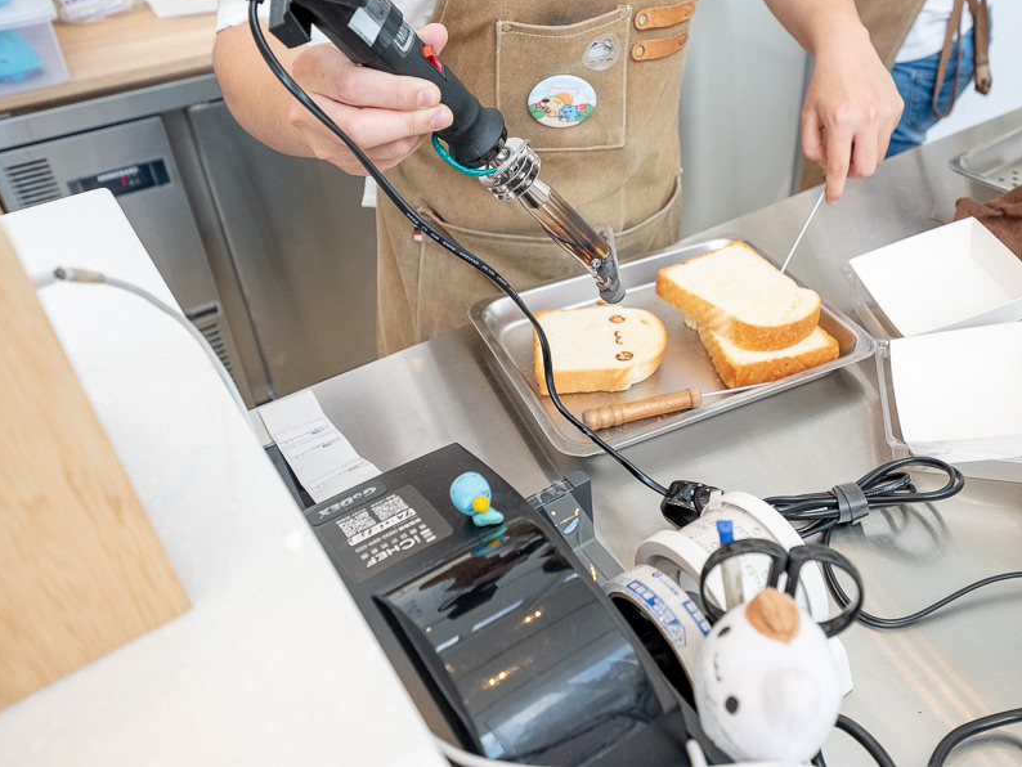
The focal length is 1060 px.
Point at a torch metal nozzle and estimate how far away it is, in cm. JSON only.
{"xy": [555, 215], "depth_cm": 74.1}
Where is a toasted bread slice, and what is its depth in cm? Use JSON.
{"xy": [740, 297], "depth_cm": 84.6}
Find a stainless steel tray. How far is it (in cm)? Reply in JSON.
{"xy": [663, 381], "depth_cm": 82.8}
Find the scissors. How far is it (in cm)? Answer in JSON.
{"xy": [787, 570], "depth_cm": 48.5}
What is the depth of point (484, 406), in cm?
80.1
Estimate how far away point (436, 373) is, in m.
0.827
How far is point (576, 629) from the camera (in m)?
0.502
